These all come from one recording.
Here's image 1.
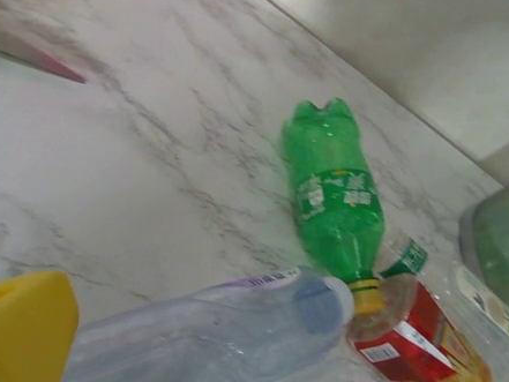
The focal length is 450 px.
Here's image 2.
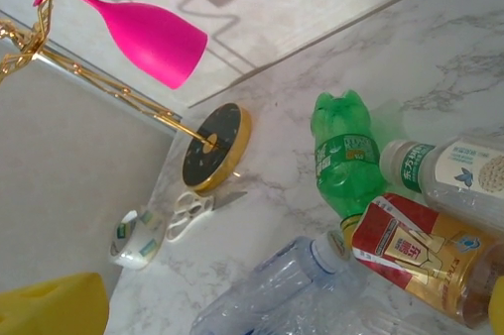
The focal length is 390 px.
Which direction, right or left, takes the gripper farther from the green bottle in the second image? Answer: Left
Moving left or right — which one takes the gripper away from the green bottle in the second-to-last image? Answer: Left
